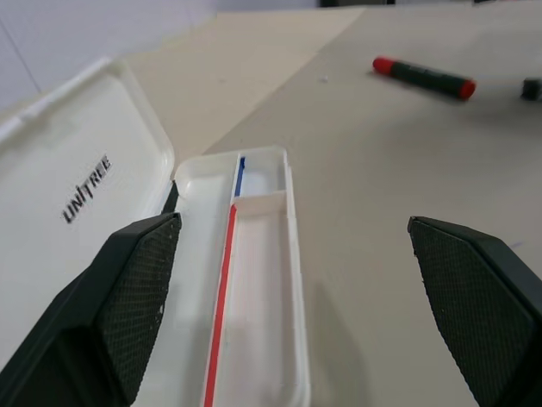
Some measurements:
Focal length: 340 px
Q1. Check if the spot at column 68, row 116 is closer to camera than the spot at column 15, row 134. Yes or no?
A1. No

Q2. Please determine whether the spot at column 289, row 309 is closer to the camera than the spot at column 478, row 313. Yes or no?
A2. No

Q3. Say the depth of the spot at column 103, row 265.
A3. 6.7 cm

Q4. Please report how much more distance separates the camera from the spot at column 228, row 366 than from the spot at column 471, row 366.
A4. 8.5 cm

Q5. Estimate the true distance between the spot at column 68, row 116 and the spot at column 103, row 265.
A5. 14.1 cm

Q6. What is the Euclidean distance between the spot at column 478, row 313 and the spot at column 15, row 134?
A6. 17.5 cm

